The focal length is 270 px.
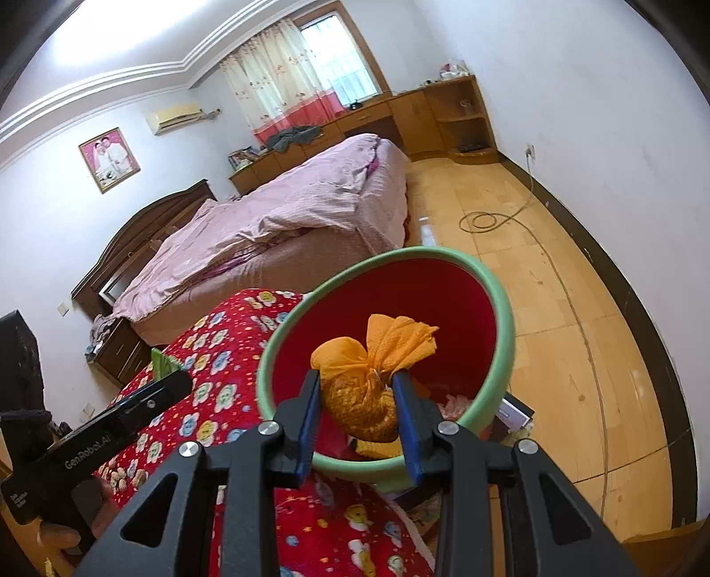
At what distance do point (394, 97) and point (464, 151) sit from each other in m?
0.963

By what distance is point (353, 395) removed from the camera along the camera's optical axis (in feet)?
0.363

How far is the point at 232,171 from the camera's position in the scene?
3.264 meters

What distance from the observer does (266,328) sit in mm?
422

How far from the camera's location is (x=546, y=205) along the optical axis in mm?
1172

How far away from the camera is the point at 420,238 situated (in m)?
1.469

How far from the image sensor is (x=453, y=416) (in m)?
0.351

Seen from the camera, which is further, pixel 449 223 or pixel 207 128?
pixel 207 128

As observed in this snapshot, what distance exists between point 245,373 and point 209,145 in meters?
3.912

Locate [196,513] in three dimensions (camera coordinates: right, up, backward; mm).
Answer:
(-40, -51, -45)

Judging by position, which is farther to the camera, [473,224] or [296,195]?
[473,224]

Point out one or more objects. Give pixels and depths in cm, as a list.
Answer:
- orange knotted bag [368,382]: 11.4 cm
- red bin [448,289]: 29.0 cm

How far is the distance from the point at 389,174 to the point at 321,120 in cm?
219.4

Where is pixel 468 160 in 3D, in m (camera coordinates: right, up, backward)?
(1.004, 1.318, -2.018)

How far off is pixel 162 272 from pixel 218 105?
114.97 inches

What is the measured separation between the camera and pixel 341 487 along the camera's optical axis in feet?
0.736

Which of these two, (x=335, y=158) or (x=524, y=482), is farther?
(x=335, y=158)

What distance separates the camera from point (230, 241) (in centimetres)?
103.9
